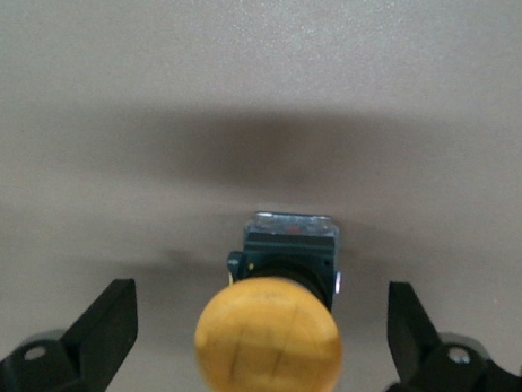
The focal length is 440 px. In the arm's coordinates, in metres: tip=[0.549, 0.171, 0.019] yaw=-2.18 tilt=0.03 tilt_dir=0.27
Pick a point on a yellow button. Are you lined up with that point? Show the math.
Yellow button: pixel (268, 341)
Where the gripper would land: (266, 294)
Offset right in the picture: about 0.005 m
Offset up in the picture: about 0.014 m (measured in the arm's xy plane; from this camera angle, the point appears below the landing spot)
Picture right, in the arm's axes = (cos(yaw), sin(yaw)) = (cos(-2.18), sin(-2.18)) = (-0.572, -0.820)
Picture up, in the arm's axes = (-sin(yaw), cos(yaw)) = (0.820, -0.572)
Move = offset right * picture right + offset up * picture up = 0.005 * (-0.572, -0.820) + 0.014 * (0.820, -0.572) = (0.009, -0.012) m
Goal = tip + move = (0.549, 0.171) + (0.009, -0.012) = (0.558, 0.159) m
Distance to move = sqrt(0.009^2 + (-0.012)^2) = 0.015 m
Lined up (within 0.02 m)? 0.015 < 0.02, so yes
